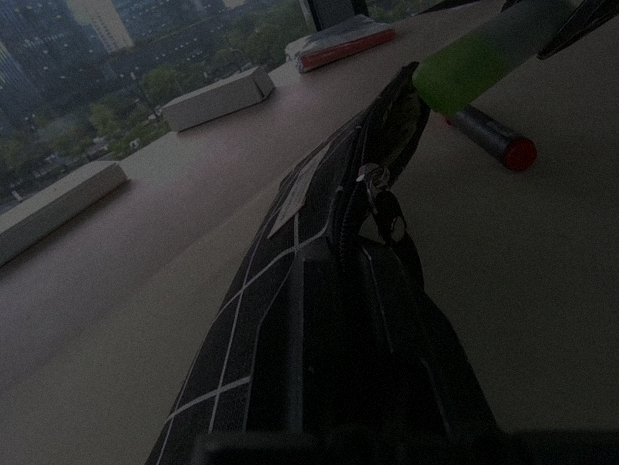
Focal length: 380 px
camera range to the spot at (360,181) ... 4.2 in
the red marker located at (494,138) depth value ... 7.4 in
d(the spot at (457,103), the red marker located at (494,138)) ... 2.9 in
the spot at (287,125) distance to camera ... 14.8 in
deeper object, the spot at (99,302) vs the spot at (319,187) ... the spot at (99,302)
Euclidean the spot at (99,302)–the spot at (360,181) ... 7.8 in
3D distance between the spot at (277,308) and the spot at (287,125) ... 12.9 in
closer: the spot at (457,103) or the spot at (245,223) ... the spot at (457,103)
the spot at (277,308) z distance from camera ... 2.8 in
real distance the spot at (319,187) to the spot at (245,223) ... 5.2 in
